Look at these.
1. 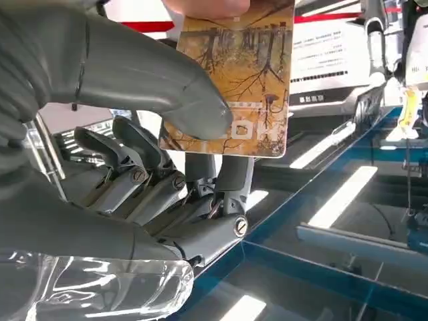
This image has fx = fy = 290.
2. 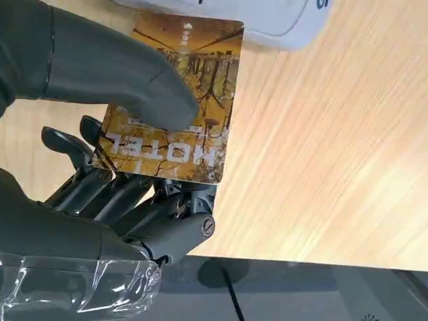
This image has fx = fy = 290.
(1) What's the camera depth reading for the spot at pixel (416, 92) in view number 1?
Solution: 151 cm
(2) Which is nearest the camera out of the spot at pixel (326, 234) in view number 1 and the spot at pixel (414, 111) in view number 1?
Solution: the spot at pixel (414, 111) in view number 1
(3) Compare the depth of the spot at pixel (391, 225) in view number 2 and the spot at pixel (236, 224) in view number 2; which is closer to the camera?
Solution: the spot at pixel (236, 224) in view number 2
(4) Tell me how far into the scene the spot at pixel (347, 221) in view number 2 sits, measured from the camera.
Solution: 31 cm
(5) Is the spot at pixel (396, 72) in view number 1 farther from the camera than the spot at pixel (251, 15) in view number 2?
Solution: yep
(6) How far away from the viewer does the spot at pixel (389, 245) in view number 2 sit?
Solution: 36 cm
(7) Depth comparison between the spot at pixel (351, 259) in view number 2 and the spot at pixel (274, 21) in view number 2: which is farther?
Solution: the spot at pixel (351, 259) in view number 2
